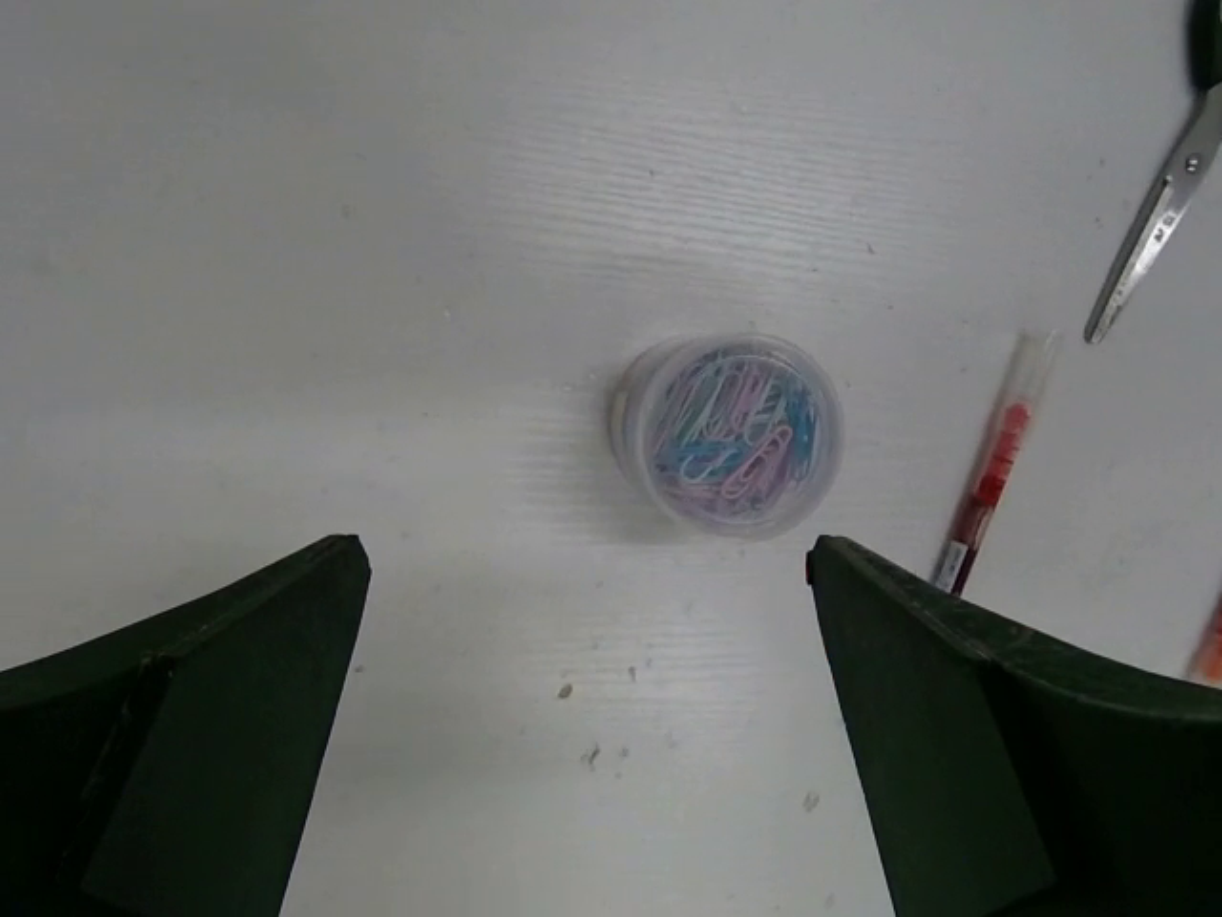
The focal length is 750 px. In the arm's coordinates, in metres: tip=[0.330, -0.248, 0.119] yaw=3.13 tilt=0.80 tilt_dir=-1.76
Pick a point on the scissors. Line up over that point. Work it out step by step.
Scissors: at (1190, 161)
Going straight down, the gripper lands at: (543, 486)
Error right in the image ≈ 0.237 m
Error up in the image ≈ 0.114 m
Image right, in the arm's axes = (cos(yaw), sin(yaw)) = (cos(3.13), sin(3.13)) = (-1.000, 0.012)
Image up, in the arm's axes = (-sin(yaw), cos(yaw)) = (-0.012, -1.000)
Move = error right * image right + error up * image up = 0.237 * (-1.000, 0.012) + 0.114 * (-0.012, -1.000) = (-0.238, -0.111) m
Target = tip + move = (0.330, -0.248) + (-0.238, -0.111) = (0.092, -0.359) m
Length of the move = sqrt((-0.238)^2 + (-0.111)^2) = 0.263 m
Lined up already (within 0.02 m)? 0.263 >= 0.02, so no
